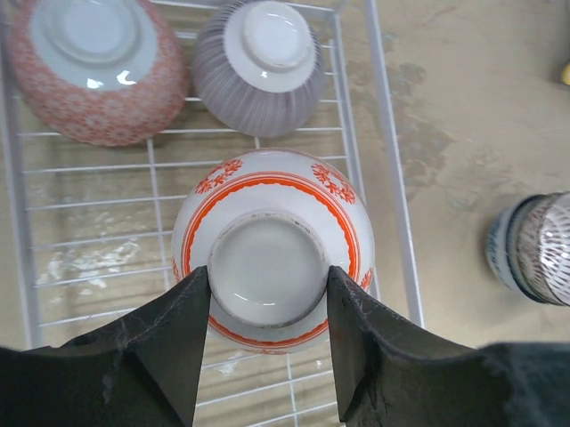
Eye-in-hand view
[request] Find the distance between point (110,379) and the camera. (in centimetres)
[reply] 6.0
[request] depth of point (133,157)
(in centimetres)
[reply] 29.9
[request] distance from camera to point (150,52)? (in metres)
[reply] 0.222
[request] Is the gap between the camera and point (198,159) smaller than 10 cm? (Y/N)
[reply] N
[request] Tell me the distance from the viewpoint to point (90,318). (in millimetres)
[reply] 280
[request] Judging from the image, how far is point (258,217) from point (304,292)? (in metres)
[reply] 0.036
